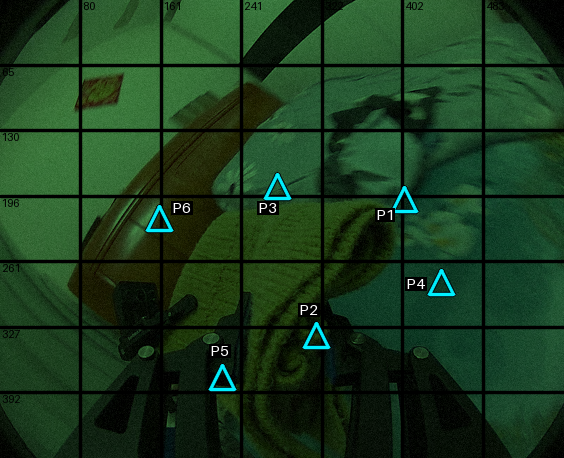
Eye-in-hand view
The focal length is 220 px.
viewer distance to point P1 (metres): 0.363
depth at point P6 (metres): 0.816
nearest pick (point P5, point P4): point P5
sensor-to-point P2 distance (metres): 0.081
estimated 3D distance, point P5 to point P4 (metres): 0.314
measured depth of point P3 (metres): 0.709
